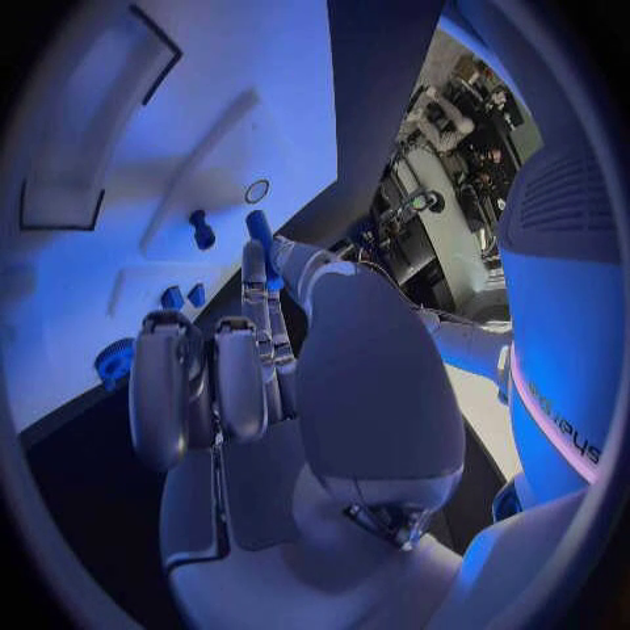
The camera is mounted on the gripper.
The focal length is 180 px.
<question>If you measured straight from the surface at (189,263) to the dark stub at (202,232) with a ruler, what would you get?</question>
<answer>The real-world distance between the surface at (189,263) and the dark stub at (202,232) is approximately 5.6 centimetres.</answer>
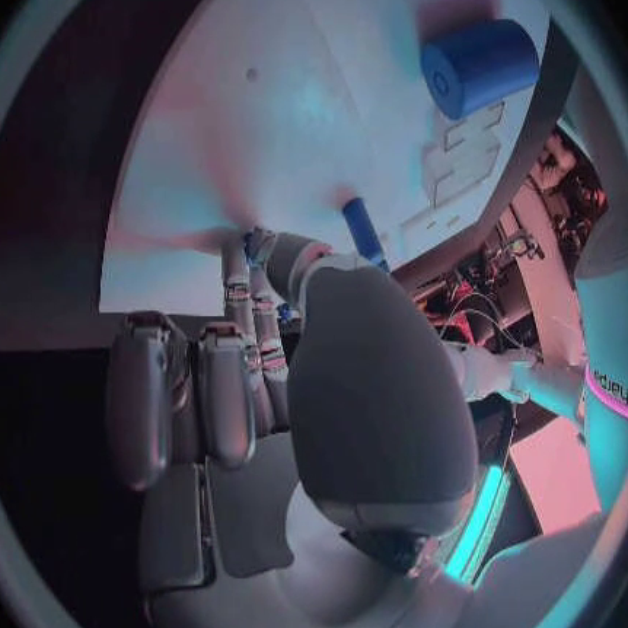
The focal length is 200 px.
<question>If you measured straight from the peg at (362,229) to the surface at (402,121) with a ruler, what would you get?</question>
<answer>The real-world distance between the peg at (362,229) and the surface at (402,121) is approximately 6.2 centimetres.</answer>
